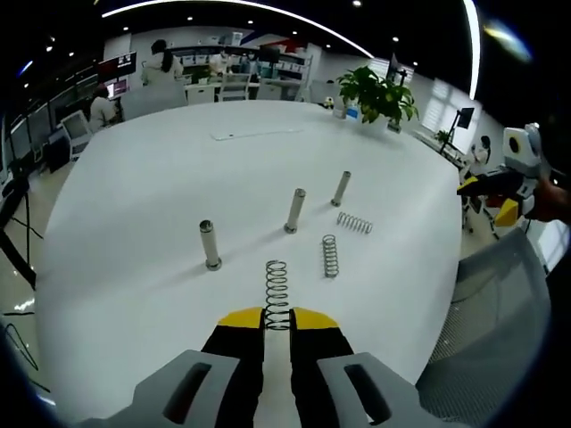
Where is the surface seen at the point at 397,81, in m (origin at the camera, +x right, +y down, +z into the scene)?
(2.261, -2.723, 2.349)

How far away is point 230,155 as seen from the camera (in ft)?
1.19

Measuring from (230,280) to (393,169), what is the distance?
53.9cm

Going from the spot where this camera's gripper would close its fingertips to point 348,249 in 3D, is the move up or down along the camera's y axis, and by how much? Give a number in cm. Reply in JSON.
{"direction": "up", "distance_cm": 2.4}

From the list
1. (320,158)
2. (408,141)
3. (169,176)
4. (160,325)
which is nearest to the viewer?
(160,325)

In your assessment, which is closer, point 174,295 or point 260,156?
point 174,295

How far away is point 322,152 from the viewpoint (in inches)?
17.52

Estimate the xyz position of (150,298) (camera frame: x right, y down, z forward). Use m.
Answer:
(-0.128, 0.075, 0.141)

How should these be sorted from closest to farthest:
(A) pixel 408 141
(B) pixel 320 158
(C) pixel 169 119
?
(B) pixel 320 158
(C) pixel 169 119
(A) pixel 408 141

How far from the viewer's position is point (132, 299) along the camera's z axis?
13.4 centimetres

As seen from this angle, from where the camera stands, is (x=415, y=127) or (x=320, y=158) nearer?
(x=320, y=158)

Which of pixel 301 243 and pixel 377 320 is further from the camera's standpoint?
pixel 301 243

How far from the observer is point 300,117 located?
2.425 ft

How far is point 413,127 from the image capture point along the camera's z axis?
374.6 cm

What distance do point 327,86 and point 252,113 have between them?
5.900ft

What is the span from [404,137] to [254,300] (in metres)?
1.52

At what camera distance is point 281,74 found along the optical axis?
469.2 cm

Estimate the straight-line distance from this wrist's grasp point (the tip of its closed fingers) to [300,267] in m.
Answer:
0.09

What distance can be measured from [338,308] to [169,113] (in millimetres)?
929

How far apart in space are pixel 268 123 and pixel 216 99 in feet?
8.30

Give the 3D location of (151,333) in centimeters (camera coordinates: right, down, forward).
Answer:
(-11.7, 10.0, 11.8)

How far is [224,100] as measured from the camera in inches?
92.48

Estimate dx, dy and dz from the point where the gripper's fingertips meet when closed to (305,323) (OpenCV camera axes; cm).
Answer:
(0.9, -0.6, -2.9)

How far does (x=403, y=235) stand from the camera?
0.868 ft

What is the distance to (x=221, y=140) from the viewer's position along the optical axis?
42.2 centimetres

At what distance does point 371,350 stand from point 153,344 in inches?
7.94

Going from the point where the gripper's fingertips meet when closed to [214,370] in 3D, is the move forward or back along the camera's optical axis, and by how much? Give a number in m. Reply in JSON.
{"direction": "back", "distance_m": 0.070}
